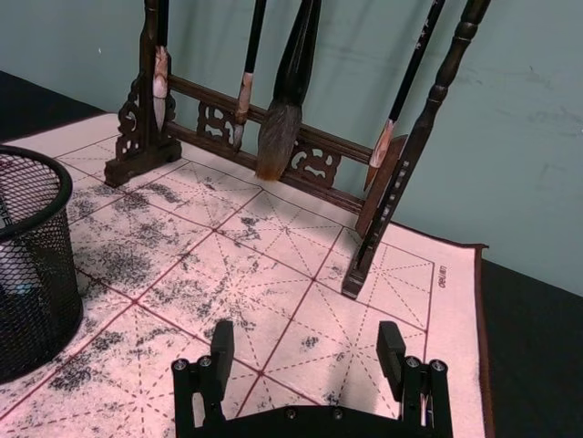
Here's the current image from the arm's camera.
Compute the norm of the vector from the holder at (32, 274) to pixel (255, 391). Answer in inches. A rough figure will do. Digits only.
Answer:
5
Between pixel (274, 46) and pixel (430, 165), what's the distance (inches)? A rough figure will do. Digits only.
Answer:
8
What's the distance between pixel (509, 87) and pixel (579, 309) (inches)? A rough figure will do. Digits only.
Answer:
9
